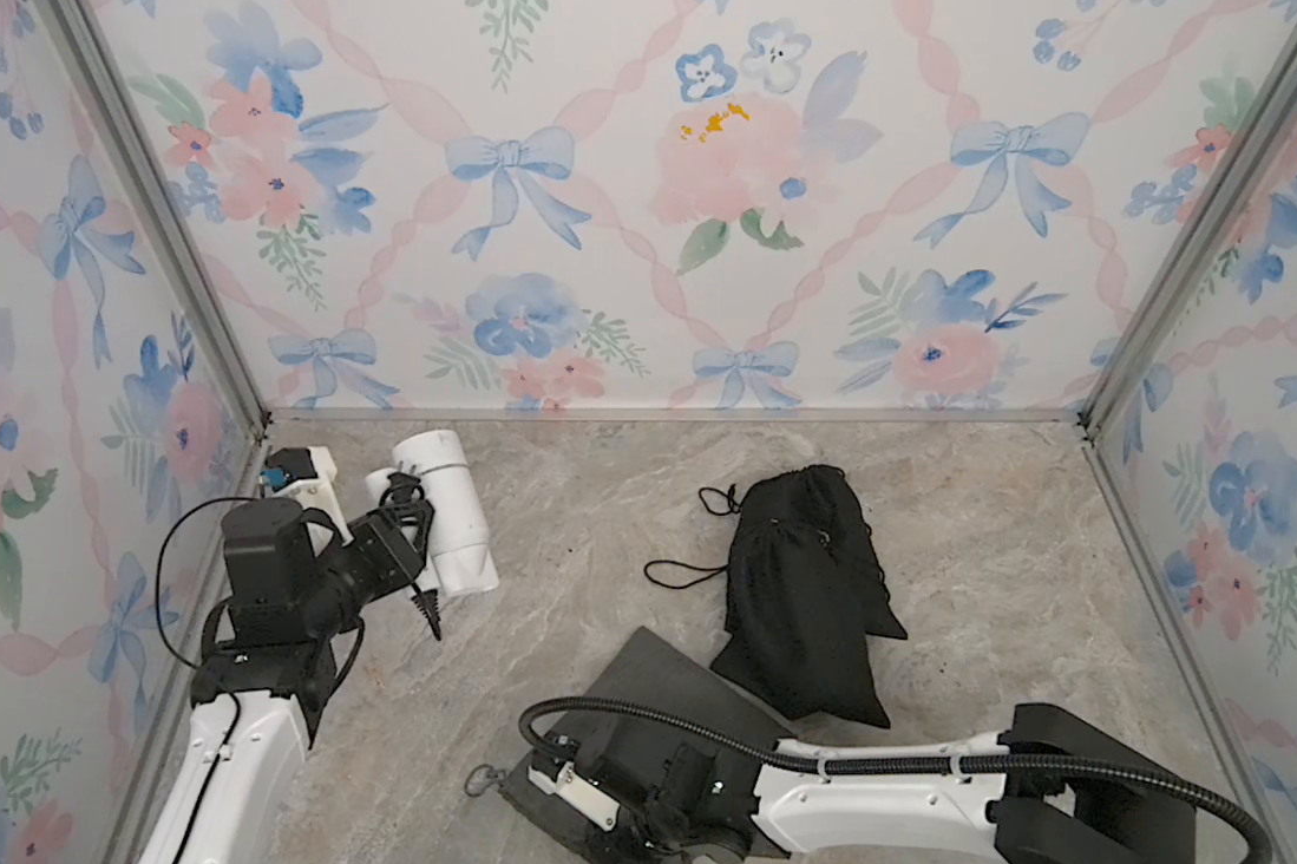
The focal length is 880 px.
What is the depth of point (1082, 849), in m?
0.462
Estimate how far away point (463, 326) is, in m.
1.150
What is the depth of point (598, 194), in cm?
101.1
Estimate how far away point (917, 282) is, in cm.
110.3
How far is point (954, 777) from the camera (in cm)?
50.6
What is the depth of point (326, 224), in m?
1.035
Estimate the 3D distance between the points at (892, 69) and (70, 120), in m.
0.825
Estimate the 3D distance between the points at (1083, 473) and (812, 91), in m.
0.626
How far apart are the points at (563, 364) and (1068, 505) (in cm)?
68.5
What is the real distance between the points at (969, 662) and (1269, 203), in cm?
58.4
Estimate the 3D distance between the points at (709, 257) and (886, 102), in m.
0.257
